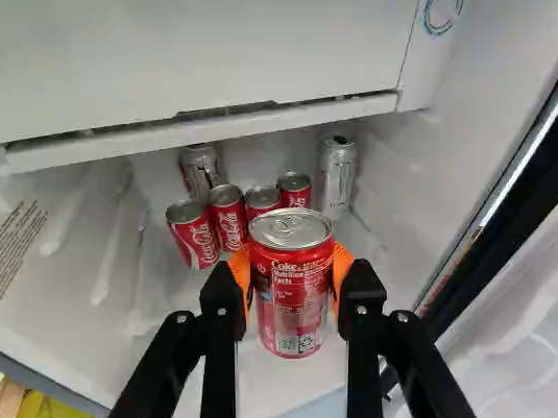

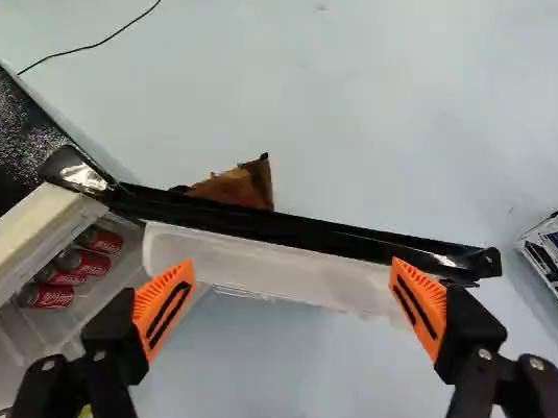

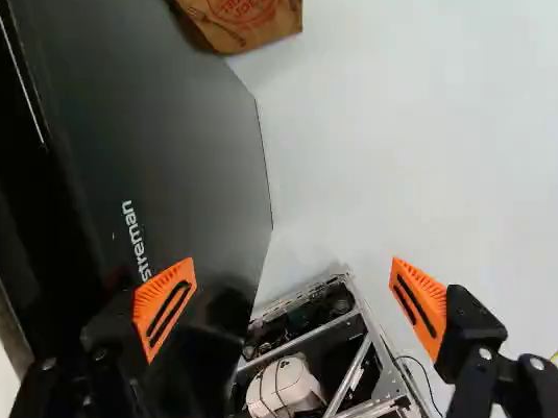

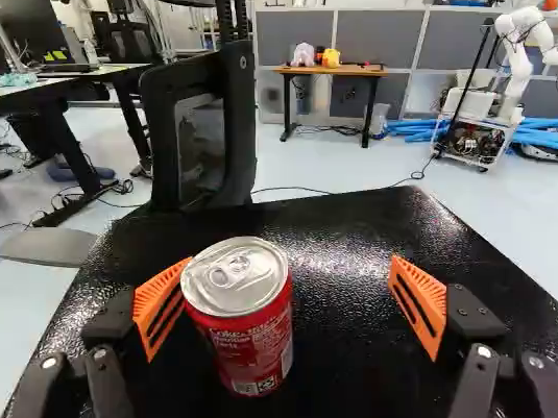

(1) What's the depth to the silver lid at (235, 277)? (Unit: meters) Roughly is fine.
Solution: 0.13m
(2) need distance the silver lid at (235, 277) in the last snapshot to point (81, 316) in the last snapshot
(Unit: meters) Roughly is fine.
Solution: 0.19m
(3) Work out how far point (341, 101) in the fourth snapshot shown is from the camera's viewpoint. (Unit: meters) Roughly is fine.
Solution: 2.93m
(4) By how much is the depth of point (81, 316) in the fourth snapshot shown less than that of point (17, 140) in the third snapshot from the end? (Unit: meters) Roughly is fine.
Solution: 0.11m
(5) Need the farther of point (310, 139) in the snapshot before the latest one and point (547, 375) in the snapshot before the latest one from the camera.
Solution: Point (310, 139) in the snapshot before the latest one
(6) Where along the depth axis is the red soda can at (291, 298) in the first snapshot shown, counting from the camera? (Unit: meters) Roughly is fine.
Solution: 0.16m
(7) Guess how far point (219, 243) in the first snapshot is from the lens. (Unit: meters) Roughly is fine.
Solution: 0.38m
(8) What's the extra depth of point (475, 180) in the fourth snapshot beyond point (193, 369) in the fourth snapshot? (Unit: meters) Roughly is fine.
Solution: 1.82m
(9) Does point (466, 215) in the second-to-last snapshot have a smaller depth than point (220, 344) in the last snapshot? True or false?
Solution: False
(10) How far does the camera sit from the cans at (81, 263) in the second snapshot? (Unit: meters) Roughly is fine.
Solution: 0.58m
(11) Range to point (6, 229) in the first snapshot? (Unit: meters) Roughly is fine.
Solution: 0.18m
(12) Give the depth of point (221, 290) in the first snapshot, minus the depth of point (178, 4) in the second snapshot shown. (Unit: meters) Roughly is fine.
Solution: -1.58m
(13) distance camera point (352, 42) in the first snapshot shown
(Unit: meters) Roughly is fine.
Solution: 0.20m
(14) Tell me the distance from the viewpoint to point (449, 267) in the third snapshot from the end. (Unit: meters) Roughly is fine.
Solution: 0.27m
